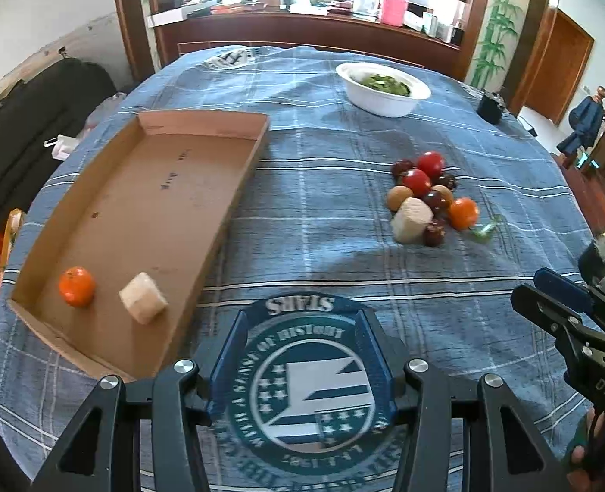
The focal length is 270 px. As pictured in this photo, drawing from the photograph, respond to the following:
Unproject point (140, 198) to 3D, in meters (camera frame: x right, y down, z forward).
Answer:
(-0.175, -0.051, 0.248)

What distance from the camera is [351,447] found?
139 millimetres

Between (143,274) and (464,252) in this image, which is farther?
(464,252)

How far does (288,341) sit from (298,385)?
3.3cm

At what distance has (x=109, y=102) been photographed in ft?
2.208

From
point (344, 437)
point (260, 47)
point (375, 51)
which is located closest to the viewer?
point (344, 437)

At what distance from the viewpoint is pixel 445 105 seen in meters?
0.424

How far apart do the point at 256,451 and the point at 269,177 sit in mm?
250

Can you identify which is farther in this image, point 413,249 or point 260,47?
point 260,47

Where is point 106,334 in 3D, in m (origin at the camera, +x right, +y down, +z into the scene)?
(-0.164, 0.074, 0.169)

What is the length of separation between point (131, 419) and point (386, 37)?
37.21 inches

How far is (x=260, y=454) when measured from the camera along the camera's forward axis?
13.5 centimetres

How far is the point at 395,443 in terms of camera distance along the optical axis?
0.457 ft

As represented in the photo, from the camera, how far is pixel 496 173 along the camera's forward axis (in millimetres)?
313

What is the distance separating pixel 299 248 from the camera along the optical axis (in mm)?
225

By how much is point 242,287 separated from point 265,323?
0.035 m

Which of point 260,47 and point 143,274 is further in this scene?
point 260,47

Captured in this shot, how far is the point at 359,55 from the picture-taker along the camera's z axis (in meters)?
0.503

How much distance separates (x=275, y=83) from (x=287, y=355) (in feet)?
1.419

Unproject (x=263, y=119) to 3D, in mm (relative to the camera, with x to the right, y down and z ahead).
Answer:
(-46, -147, 283)

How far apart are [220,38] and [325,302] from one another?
3.351 ft

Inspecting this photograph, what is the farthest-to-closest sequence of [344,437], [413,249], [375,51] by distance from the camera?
[375,51], [413,249], [344,437]

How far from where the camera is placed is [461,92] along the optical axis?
0.474m
